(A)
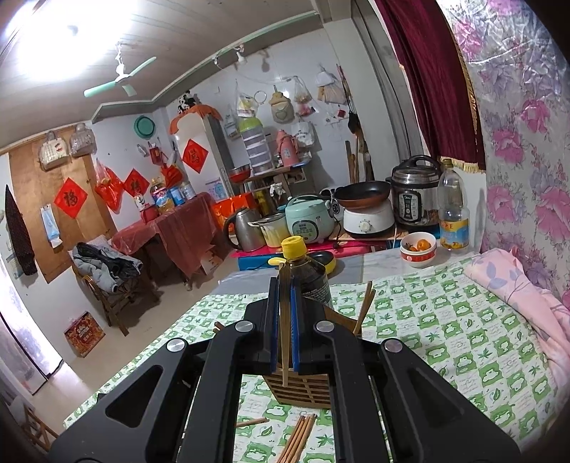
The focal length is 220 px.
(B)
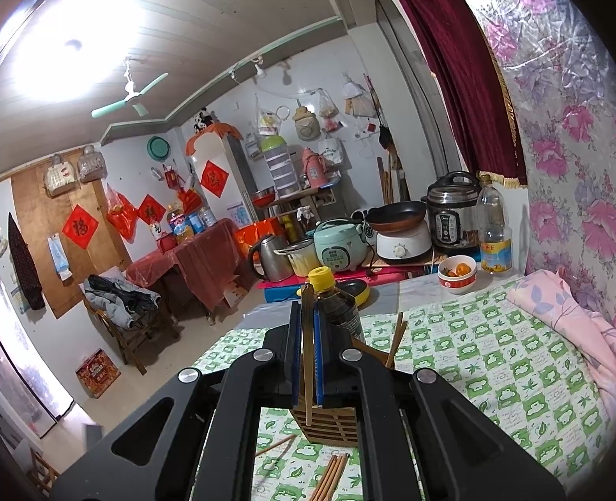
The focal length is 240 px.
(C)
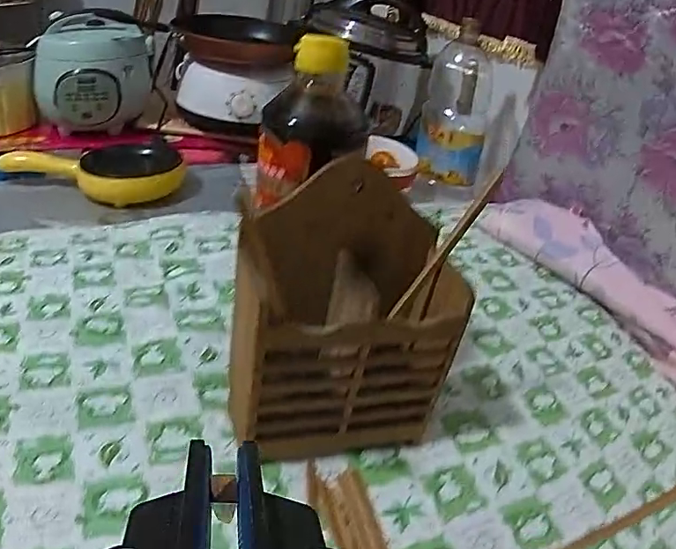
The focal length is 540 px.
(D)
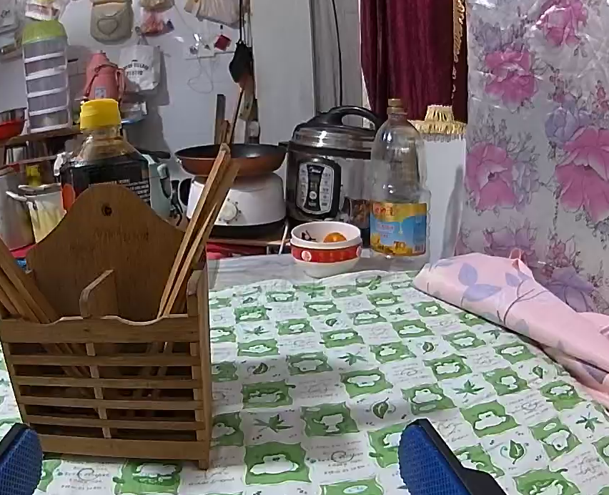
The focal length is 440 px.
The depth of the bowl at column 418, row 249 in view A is 0.6 metres.
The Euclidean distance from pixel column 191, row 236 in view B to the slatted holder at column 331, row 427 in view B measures 1.9 metres.
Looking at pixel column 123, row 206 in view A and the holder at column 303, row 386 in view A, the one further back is pixel column 123, row 206 in view A.
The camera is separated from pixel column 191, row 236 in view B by 1.8 metres.
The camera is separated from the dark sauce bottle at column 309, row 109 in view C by 0.3 metres.
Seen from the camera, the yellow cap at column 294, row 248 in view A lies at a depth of 0.3 metres.
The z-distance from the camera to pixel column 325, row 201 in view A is 1.0 metres.
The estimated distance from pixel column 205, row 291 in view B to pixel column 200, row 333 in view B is 0.4 metres.
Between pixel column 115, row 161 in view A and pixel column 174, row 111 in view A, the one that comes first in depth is pixel column 115, row 161 in view A.
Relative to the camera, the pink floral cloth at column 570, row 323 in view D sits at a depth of 0.4 metres.
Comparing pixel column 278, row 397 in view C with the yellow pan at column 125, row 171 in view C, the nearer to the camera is pixel column 278, row 397 in view C.
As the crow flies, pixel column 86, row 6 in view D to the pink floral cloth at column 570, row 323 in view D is 2.7 metres.
